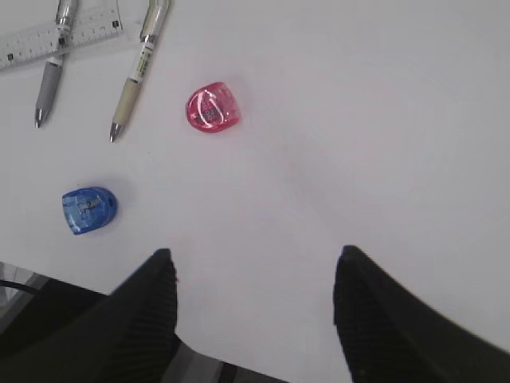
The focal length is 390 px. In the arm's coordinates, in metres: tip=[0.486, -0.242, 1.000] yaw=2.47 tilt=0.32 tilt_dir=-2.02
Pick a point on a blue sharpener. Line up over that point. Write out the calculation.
Blue sharpener: at (90, 209)
Going straight down, the gripper lands at: (266, 178)
Offset right in the picture ≈ -0.145 m
Offset up in the picture ≈ -0.026 m
Picture right, in the arm's axes = (cos(yaw), sin(yaw)) = (cos(2.47), sin(2.47)) = (-0.783, 0.622)
Picture up, in the arm's axes = (-sin(yaw), cos(yaw)) = (-0.622, -0.783)
Move = offset right × picture right + offset up × picture up = -0.145 × (-0.783, 0.622) + (-0.026) × (-0.622, -0.783) = (0.130, -0.070) m
Goal = tip + move = (0.486, -0.242) + (0.130, -0.070) = (0.616, -0.312) m
Length of the move = √(0.130² + (-0.070)²) = 0.148 m
Lined up to begin with (within 0.02 m)? 0.148 ≥ 0.02, so no
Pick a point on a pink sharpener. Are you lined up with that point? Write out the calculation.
Pink sharpener: at (213, 108)
Going straight down, the gripper lands at: (266, 178)
Offset right in the picture ≈ -0.043 m
Offset up in the picture ≈ 0.058 m
Picture right, in the arm's axes = (cos(yaw), sin(yaw)) = (cos(2.47), sin(2.47)) = (-0.783, 0.622)
Picture up, in the arm's axes = (-sin(yaw), cos(yaw)) = (-0.622, -0.783)
Move = offset right × picture right + offset up × picture up = -0.043 × (-0.783, 0.622) + 0.058 × (-0.622, -0.783) = (-0.002, -0.072) m
Goal = tip + move = (0.486, -0.242) + (-0.002, -0.072) = (0.484, -0.314) m
Length of the move = √((-0.002)² + (-0.072)²) = 0.072 m
Lined up (within 0.02 m)? 0.072 ≥ 0.02, so no
